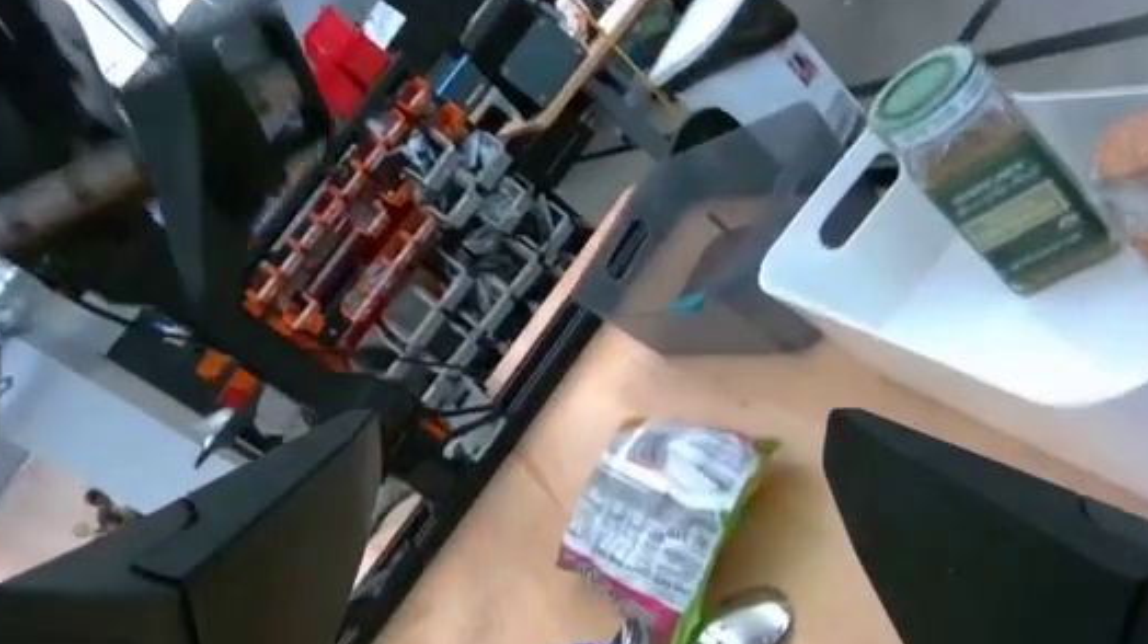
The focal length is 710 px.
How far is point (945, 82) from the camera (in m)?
0.270
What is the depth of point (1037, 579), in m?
0.068
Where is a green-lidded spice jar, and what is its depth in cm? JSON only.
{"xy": [984, 165], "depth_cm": 27.6}
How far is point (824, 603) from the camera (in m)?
0.307
